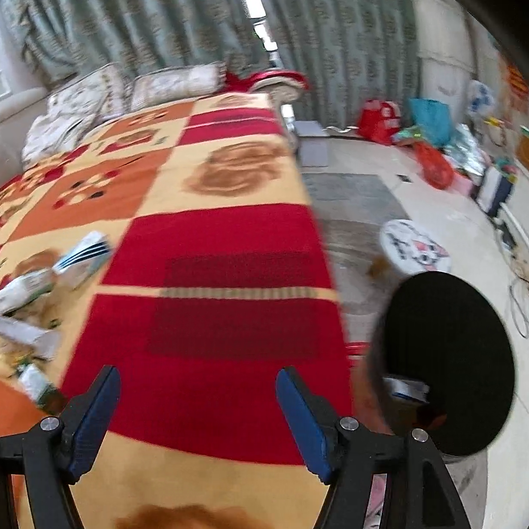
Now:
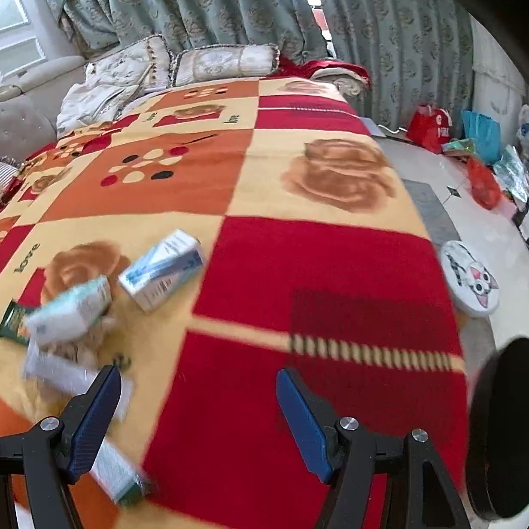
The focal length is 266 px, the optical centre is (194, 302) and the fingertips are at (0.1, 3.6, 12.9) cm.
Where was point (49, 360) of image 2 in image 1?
[4, 319]
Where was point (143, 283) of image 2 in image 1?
[67, 267]
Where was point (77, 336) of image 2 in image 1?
[22, 303]
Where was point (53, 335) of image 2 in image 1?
[7, 303]
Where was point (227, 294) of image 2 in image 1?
[125, 268]
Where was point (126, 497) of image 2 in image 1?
[42, 399]
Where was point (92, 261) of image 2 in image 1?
[42, 263]
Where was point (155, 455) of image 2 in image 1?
[70, 378]
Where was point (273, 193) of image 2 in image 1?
[173, 195]
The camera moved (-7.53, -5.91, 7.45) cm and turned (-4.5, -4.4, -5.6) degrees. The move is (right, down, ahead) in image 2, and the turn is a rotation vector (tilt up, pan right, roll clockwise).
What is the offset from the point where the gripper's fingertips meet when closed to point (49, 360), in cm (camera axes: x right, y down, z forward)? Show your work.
Match in image 1: (4, 319)
Lens distortion: too large to triangulate
Depth by eye ≈ 16.4 cm
Right of the camera ≈ -10.2 cm
Down from the camera ≈ 4.1 cm
From the fingertips = (right, down, depth) - fingertips = (-10.2, 4.1, 16.4) - (0.1, 3.6, 12.9) = (-10.3, 0.5, 3.5) cm
Between the fingers? no
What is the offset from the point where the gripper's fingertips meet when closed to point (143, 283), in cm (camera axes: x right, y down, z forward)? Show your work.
Match in image 1: (67, 267)
Lens distortion: too large to triangulate
Depth by eye ≈ 20.3 cm
Right of the camera = (x - centre x) * depth / focal length = (143 - 194) * 20.3 / 266 = -3.9 cm
Down from the camera = (y - centre y) * depth / focal length = (283 - 302) * 20.3 / 266 = -1.4 cm
From the fingertips = (right, down, depth) - fingertips = (-3.9, -1.4, 20.3) - (0.1, 3.6, 12.9) = (-4.0, -5.0, 7.4) cm
Between the fingers? no
